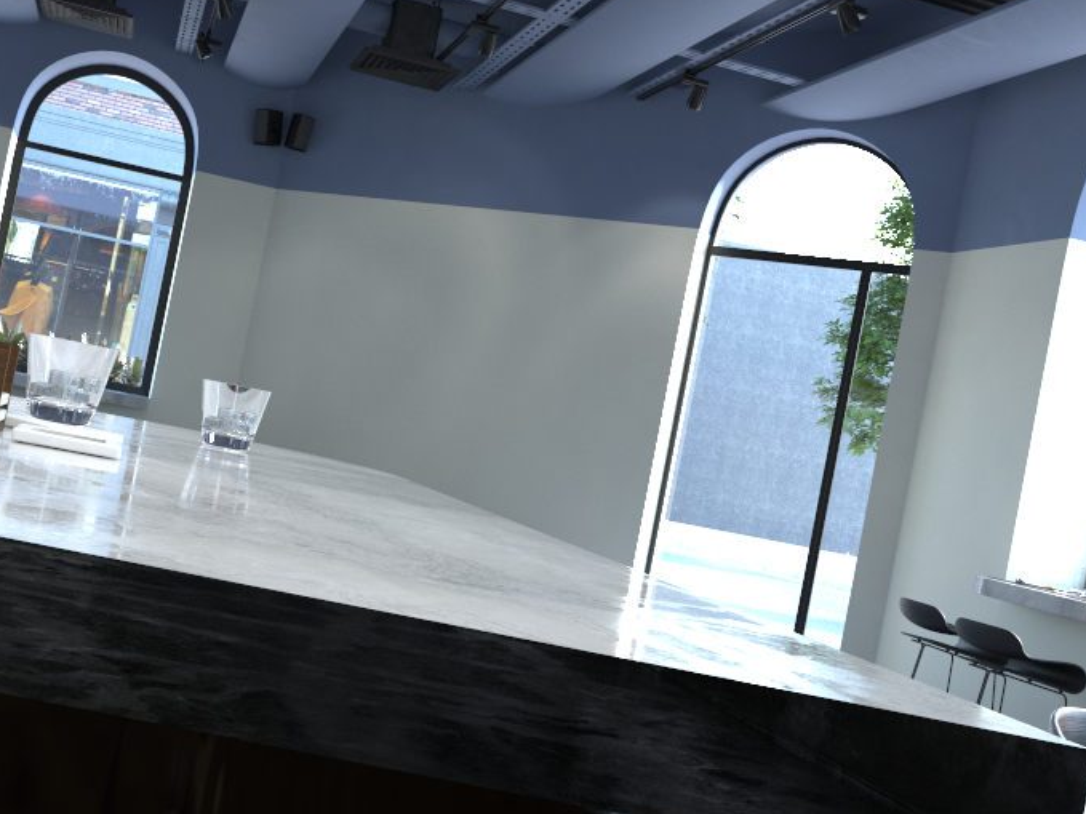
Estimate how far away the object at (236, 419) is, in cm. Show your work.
Endpoints: (202, 384), (269, 397)
Actual span ≈ 10.9 cm
Span in pixels = √((269 - 202)² + (397 - 384)²) = 68 px
Focal length ≈ 1420 px
Distance from the camera = focal length × actual span / span in pixels = 1420 × 10.9 / 68 = 227.6 cm
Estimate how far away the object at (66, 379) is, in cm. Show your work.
Endpoints: (71, 339), (71, 424)
Actual span ≈ 10.4 cm
Span in pixels = 424 - 339 = 85 px
Distance from the camera = focal length × actual span / span in pixels = 1420 × 10.4 / 85 = 173.7 cm
